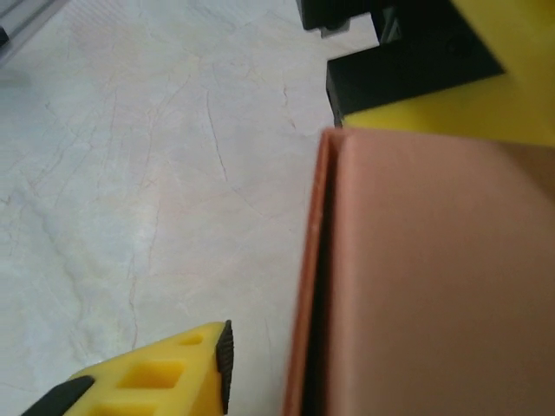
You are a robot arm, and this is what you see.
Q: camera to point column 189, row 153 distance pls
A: 0.193 m
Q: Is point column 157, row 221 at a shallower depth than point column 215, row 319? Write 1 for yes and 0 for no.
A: 0
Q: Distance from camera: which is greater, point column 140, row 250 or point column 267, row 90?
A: Point column 267, row 90
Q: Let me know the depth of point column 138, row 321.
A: 0.130 m
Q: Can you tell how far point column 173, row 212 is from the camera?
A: 0.165 m
